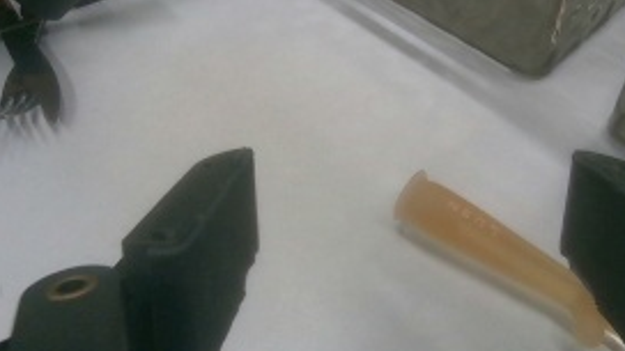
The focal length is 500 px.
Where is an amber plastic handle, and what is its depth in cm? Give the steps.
Location: (488, 244)
Endpoints: (496, 275), (520, 239)
Size in the image = √((520 − 496)² + (275 − 239)²) = 43 px
Real size ≈ 1.5 cm
Depth = focal length × real size ÷ size in the image = 500 × 1.5 ÷ 43 = 17.4 cm
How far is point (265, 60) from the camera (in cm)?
25.7
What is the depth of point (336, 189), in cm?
20.4
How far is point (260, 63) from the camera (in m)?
0.256
